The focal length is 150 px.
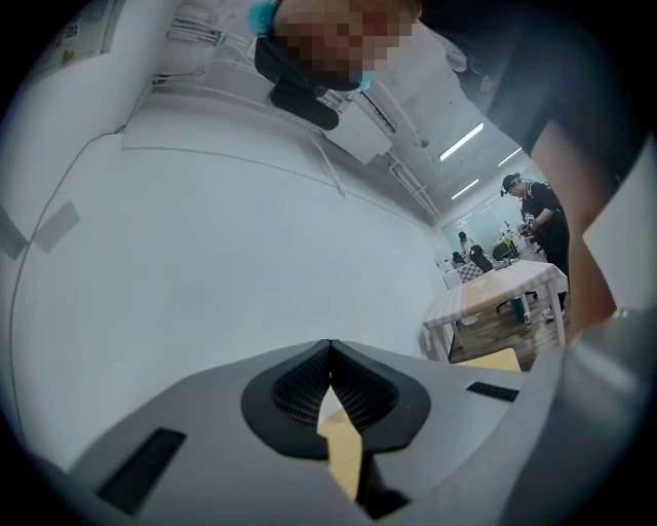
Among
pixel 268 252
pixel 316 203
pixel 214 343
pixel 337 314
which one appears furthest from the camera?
pixel 316 203

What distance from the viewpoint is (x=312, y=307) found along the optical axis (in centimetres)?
65.3

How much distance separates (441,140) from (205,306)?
176.63 inches

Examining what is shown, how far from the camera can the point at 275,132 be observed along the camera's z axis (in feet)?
4.129

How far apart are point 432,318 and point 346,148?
2138mm

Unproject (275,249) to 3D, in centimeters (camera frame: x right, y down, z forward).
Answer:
(-24.1, -6.5, 67.4)

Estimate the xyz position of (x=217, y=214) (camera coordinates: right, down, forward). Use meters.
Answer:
(-0.477, -0.211, 0.560)

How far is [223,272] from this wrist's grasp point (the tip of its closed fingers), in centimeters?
53.9

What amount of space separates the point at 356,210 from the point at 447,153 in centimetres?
275.8

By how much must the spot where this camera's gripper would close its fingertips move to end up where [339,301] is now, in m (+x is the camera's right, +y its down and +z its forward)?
(0.043, 0.138, 0.653)

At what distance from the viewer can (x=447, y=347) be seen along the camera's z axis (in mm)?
1434

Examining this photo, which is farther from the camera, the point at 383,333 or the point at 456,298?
the point at 456,298

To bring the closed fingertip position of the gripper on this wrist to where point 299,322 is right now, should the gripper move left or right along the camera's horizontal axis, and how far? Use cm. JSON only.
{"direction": "left", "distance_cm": 12.6}

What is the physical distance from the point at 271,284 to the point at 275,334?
0.193 metres

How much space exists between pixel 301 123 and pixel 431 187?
4466mm

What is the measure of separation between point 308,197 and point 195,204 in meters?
0.704

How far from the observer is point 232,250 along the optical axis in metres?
0.544

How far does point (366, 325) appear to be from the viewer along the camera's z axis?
803 mm

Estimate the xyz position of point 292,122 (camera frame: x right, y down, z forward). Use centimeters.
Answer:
(-42.0, -159.9, 137.2)

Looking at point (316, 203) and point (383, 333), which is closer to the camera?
point (383, 333)

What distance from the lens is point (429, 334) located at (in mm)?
1055

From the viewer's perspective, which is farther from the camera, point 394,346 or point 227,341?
point 394,346

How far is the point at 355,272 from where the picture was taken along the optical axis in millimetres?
958

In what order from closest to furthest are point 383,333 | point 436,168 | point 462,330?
point 383,333
point 462,330
point 436,168

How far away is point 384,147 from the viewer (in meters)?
1.866

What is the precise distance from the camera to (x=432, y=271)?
2345 mm

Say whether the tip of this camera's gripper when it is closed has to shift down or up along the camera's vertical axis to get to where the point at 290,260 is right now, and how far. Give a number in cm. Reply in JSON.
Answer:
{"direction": "up", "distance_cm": 6.8}
